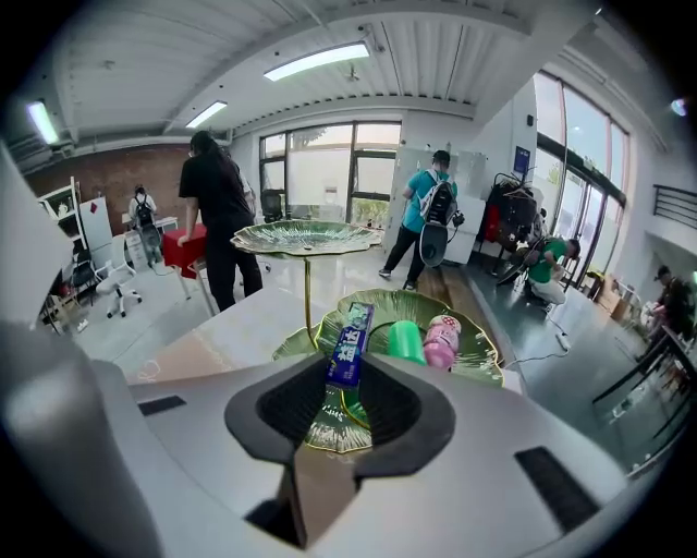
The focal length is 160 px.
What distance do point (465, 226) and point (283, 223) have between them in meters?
2.668

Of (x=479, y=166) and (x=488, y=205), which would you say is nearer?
(x=479, y=166)

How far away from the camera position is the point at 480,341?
15.8 cm

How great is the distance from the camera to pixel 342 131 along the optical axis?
275.2cm

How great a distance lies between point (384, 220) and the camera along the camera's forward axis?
3225 millimetres

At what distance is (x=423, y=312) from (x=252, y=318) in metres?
0.420

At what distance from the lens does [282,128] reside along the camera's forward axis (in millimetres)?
2949

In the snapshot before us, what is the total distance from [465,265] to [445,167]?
155.6 cm

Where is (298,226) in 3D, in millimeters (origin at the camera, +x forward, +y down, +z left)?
(229, -71, 68)

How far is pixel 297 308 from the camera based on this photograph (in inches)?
18.42

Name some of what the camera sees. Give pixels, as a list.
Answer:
- thin blue pack [349,343]
- top dish [306,239]

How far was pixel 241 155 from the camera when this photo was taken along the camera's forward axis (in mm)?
3472

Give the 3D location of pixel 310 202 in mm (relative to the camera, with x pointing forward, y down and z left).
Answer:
(3659, -1727, 816)

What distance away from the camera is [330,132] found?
9.322 ft

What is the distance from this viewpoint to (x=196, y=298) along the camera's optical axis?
1518 mm

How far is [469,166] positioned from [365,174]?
1.913 metres

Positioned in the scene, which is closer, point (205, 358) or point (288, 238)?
point (288, 238)

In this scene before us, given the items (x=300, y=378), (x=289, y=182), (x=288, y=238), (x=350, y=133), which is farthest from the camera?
(x=289, y=182)
